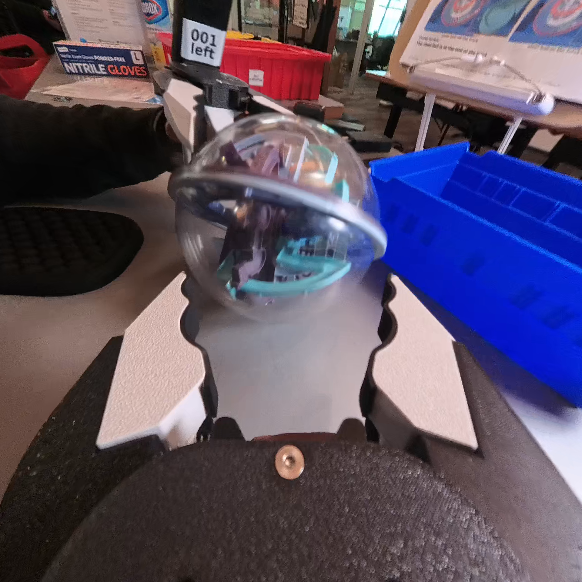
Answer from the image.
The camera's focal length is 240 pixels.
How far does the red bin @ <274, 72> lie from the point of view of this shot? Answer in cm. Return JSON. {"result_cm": 64.6}
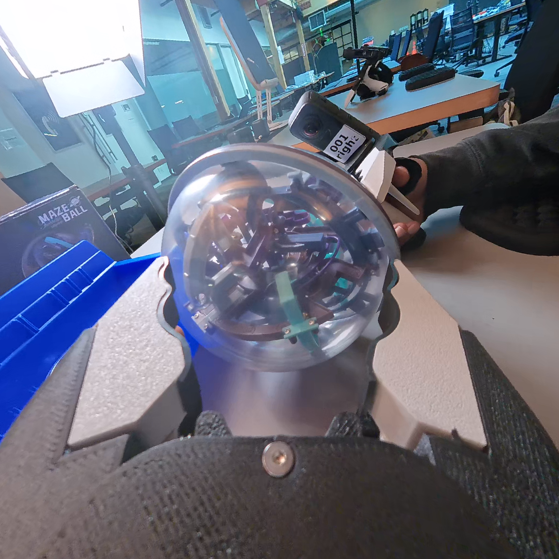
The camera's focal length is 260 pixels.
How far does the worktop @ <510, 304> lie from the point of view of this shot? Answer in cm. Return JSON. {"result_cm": 20.7}
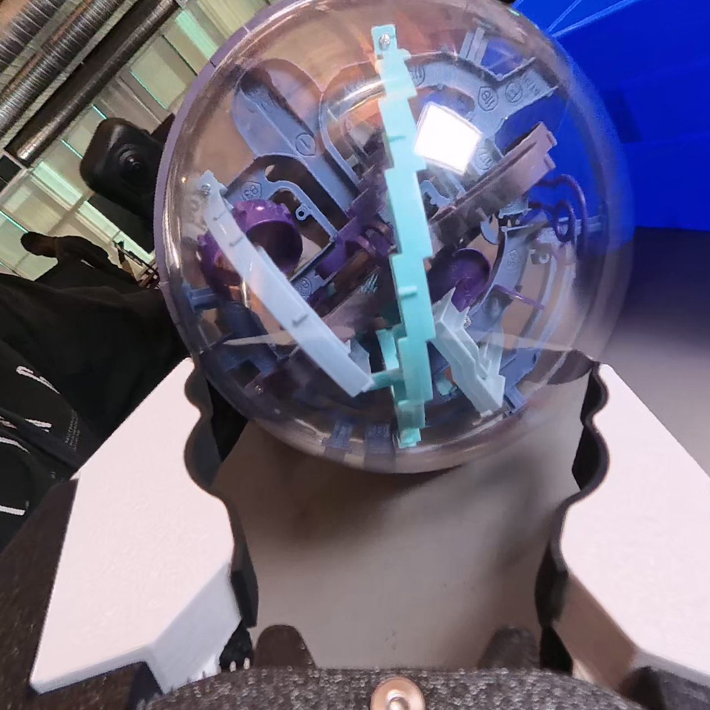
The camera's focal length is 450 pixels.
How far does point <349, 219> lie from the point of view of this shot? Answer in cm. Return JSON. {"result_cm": 12.3}
